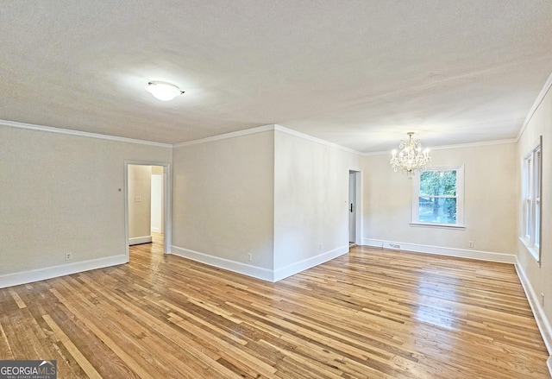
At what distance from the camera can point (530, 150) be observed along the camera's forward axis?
3.73 metres

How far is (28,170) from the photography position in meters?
4.37

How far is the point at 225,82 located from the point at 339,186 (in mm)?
4189

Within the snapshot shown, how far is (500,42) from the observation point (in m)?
1.89

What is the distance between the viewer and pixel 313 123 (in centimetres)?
423

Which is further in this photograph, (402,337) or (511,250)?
(511,250)

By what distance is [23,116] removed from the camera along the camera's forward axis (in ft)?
12.7

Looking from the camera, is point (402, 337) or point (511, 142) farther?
point (511, 142)

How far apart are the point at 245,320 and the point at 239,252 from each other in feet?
6.17

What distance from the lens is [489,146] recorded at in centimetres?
573

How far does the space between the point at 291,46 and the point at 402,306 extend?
3.30 metres

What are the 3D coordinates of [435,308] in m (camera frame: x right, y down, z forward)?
(2.01, 1.50, 3.39)

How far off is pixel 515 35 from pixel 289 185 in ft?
10.9

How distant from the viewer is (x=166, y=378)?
2105 millimetres

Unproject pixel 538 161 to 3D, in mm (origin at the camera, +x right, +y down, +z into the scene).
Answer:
(3386, -367, 3465)

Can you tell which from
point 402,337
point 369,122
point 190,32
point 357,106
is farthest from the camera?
point 369,122

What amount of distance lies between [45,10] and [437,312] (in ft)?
14.8

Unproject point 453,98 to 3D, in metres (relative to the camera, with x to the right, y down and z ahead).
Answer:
(2.02, -1.03, 3.06)

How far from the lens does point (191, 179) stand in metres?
5.86

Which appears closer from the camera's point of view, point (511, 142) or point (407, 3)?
point (407, 3)

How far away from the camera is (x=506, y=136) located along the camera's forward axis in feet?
17.3

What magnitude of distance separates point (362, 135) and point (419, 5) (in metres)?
3.58

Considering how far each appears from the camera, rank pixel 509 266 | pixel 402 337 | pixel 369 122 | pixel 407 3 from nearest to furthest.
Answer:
1. pixel 407 3
2. pixel 402 337
3. pixel 369 122
4. pixel 509 266
